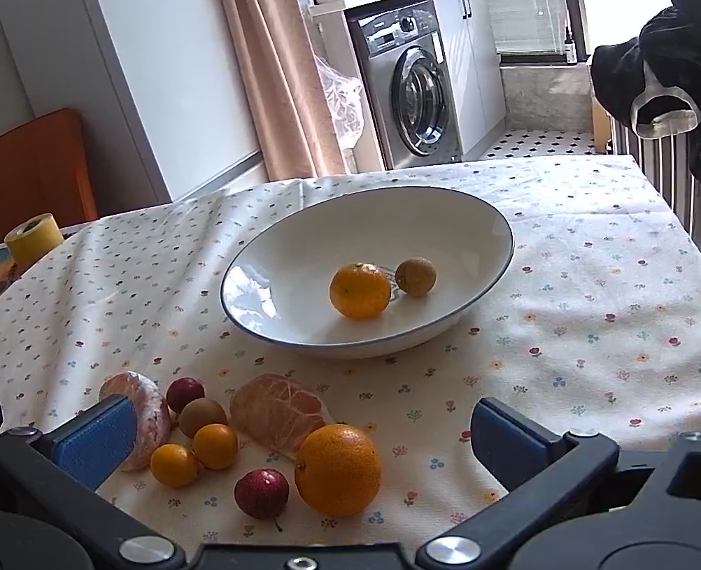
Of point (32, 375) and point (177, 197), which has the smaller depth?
point (32, 375)

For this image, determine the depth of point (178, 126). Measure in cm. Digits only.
114.3

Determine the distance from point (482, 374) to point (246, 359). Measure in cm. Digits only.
16.0

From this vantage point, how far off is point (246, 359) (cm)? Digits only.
35.3

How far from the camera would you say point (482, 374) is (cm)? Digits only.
29.1

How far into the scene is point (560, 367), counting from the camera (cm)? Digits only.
28.0

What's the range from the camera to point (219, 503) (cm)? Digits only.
25.3

